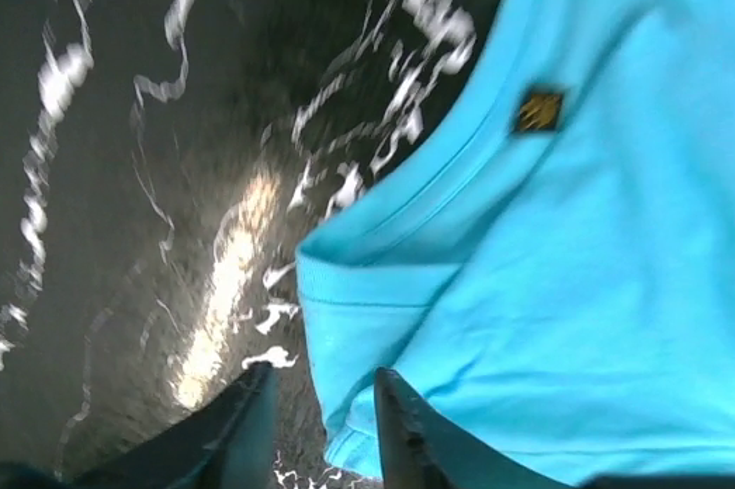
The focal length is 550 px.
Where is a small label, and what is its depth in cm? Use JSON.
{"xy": [543, 104], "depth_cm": 19.4}
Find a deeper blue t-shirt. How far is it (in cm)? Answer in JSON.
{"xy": [568, 285], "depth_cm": 20.5}
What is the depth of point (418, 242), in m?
0.212
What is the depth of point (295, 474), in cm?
24.6
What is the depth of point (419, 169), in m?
0.206
